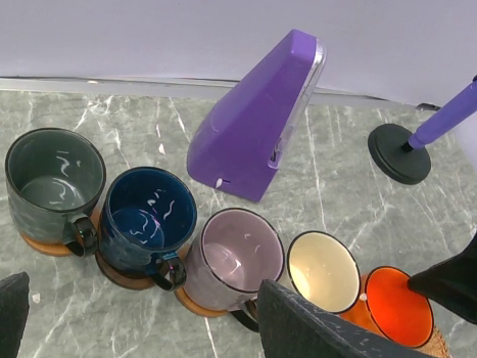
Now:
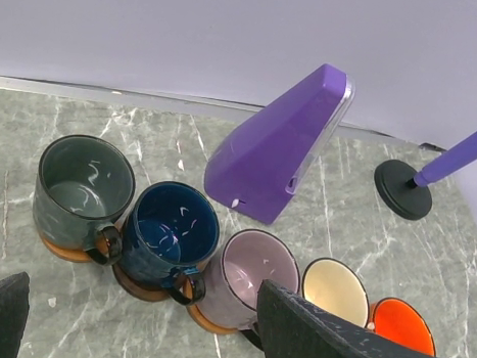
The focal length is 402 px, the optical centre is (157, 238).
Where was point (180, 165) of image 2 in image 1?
[161, 149]
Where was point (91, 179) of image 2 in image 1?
[63, 171]
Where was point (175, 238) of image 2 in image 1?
[157, 223]
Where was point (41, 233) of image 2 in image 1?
[20, 231]
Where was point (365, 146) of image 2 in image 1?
[356, 113]
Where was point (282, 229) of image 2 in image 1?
[271, 205]
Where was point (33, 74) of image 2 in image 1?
[4, 71]
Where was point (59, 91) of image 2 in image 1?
[33, 86]
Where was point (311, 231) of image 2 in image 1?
[302, 205]
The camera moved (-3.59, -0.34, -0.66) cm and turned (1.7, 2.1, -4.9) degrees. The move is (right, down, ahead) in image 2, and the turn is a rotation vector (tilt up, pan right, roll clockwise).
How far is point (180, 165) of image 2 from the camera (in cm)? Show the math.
In image 1: (161, 149)
Lens distortion: small
With the camera's turn undone = (161, 149) rotated by (-1.7, -2.1, 4.9) degrees = (153, 161)
Parallax in x = 153 − 180 = -27 px
Pixels from centre = 153 − 157 = -4 px
Depth = (focal length × move right − pixels from centre × move ahead) / parallax = (402 × (-3.59) − (-4) × (-0.66)) / (-27) = (-1443.18 − 2.64) / (-27) = -1445.82 / (-27) = 53.5 cm
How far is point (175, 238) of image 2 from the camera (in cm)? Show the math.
In image 1: (157, 223)
Lens distortion: small
With the camera's turn undone = (157, 223) rotated by (-1.7, -2.1, 4.9) degrees = (143, 234)
Parallax in x = 143 − 175 = -32 px
Pixels from centre = 143 − 157 = -14 px
Depth = (focal length × move right − pixels from centre × move ahead) / parallax = (402 × (-3.59) − (-14) × (-0.66)) / (-32) = (-1443.18 − 9.24) / (-32) = -1452.42 / (-32) = 45.4 cm
